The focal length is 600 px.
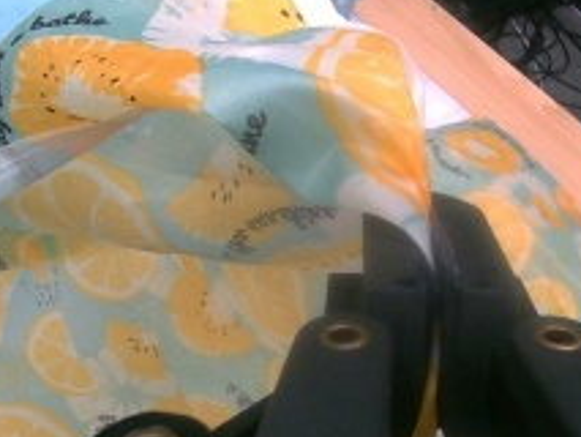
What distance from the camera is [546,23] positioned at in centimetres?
167.7

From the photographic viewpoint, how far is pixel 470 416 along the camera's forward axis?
77mm

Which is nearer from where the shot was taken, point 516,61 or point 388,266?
point 388,266

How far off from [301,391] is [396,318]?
0.068ft

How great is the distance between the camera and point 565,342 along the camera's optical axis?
68 mm

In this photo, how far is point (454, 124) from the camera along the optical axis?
35.2 cm

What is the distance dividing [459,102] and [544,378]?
38.0cm

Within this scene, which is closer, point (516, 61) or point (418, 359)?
point (418, 359)

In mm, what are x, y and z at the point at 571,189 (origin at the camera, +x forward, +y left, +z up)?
(380, -190, 19)

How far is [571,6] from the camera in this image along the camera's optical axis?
1754 mm

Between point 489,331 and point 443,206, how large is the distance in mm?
36

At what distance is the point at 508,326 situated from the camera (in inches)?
2.91

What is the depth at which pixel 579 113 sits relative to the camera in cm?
145.8

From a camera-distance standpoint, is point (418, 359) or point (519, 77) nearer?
point (418, 359)

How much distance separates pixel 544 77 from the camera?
152.5cm

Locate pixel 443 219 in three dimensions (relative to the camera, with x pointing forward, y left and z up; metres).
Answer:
(0.097, -0.026, 0.000)
